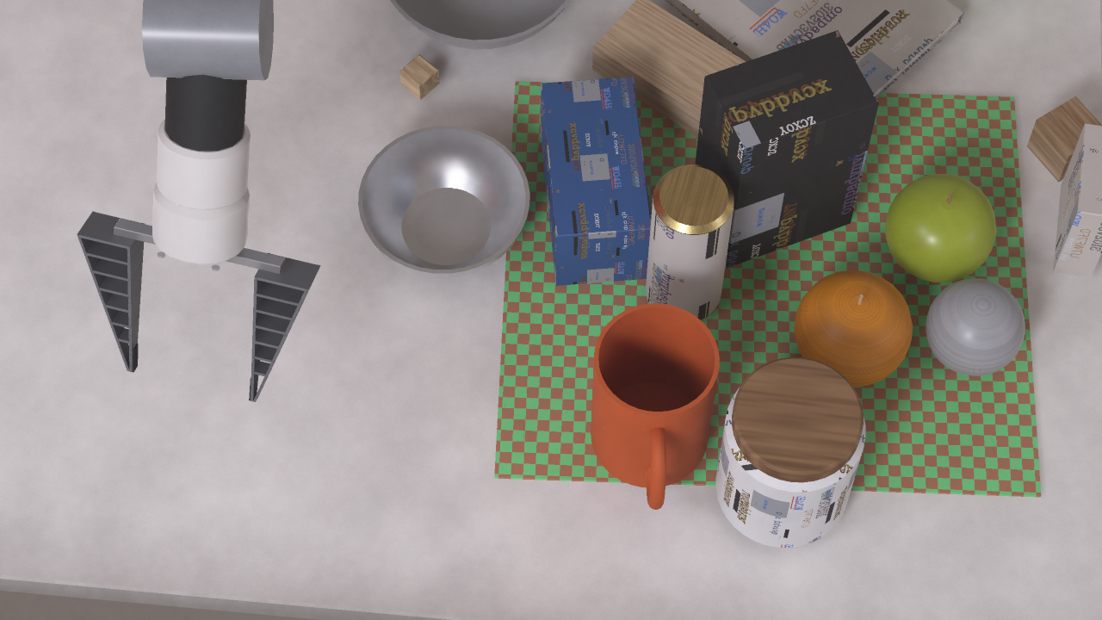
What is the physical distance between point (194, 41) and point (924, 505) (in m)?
0.595

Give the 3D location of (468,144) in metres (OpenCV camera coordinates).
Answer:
(-0.059, -0.118, 1.631)

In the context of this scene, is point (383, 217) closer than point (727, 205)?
No

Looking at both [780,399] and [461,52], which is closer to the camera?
[780,399]

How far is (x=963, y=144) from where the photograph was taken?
167.0 centimetres

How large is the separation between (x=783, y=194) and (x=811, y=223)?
6.4cm

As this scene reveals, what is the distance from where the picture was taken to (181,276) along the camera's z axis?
1.621m

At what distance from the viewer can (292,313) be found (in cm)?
139.3

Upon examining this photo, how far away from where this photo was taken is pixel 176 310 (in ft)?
5.277

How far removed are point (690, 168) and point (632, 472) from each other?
0.206 m

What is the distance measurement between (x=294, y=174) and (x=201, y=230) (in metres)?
0.320

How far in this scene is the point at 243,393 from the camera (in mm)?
1578

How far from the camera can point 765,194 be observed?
5.072 ft

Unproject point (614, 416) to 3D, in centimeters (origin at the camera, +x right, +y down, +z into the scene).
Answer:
(4.1, 6.8, 146.7)

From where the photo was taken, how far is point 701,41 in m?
1.674

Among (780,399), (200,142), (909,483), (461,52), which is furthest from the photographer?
(461,52)

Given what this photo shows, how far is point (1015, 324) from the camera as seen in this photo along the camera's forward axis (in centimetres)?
153.8
